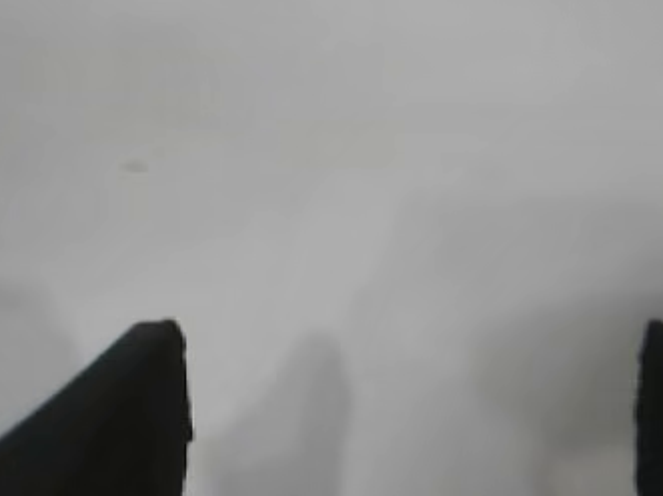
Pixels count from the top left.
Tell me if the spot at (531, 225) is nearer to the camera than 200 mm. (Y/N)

N

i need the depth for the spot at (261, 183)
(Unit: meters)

0.265

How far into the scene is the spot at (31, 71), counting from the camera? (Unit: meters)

0.257

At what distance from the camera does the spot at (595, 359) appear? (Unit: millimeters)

278

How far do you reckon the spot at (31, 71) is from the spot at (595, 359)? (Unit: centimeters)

16.3

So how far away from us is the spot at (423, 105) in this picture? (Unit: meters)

0.284

